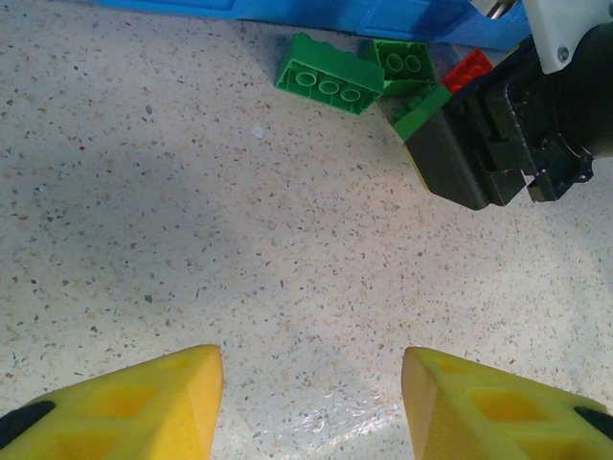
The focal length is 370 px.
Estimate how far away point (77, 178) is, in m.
0.189
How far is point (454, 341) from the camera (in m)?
0.259
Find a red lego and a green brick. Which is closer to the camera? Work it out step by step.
Red lego: pixel (475, 64), depth ≈ 29.0 cm
Green brick: pixel (329, 76), depth ≈ 23.2 cm
Depths: 23.2 < 29.0
Closer to the camera: green brick
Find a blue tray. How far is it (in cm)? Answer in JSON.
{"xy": [452, 21], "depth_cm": 25.7}
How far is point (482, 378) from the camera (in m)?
0.072
